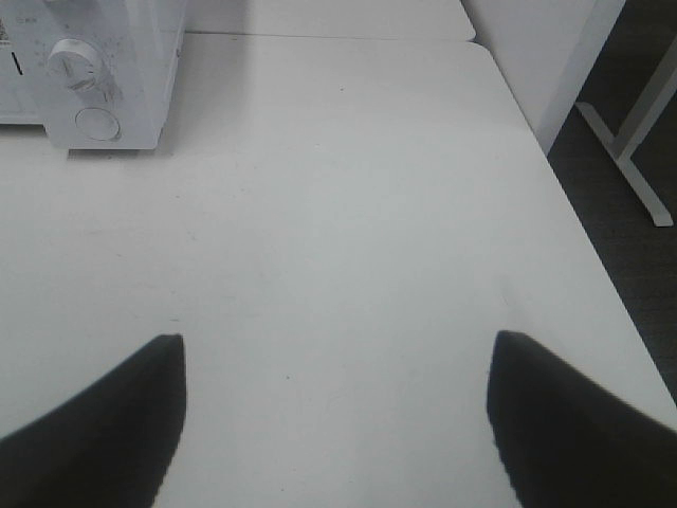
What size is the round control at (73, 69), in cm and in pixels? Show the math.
True size ~ 3.9 cm
Opposite edges: (65, 86), (86, 43)
Apparent size = sqrt((86 - 65)**2 + (86 - 43)**2) = 48 px
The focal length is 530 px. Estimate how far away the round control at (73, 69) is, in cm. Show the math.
Distance from the camera = focal length * true size / apparent size = 530 * 3.9 / 48 = 43.1 cm
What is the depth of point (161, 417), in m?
0.10
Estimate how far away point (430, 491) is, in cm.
34.1
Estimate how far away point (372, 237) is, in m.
0.48
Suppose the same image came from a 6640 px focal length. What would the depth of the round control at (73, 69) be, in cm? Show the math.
Distance from the camera = focal length * true size / apparent size = 6640 * 3.9 / 48 = 539.5 cm
